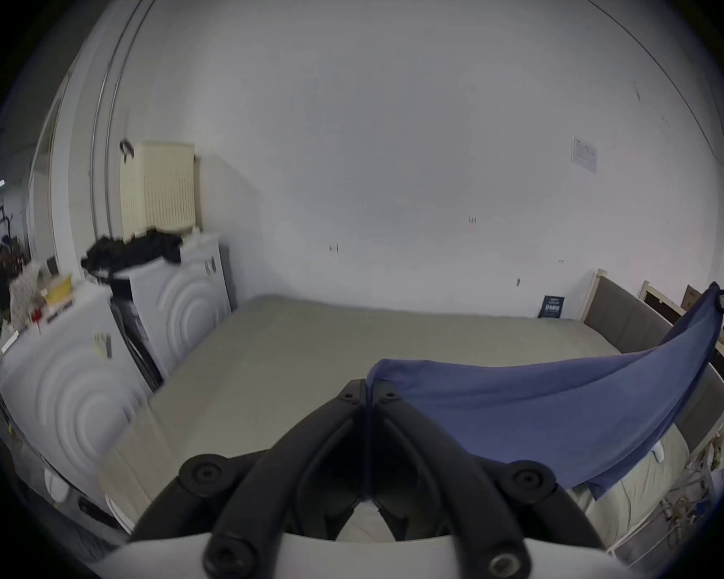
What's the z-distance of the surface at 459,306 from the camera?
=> 1138 millimetres.
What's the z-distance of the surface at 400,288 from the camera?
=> 1135 millimetres.
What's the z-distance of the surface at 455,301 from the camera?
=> 1129 millimetres.
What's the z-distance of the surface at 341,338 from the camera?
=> 888 millimetres.
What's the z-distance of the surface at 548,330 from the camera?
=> 931 millimetres.
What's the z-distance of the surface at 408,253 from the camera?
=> 1061 millimetres.
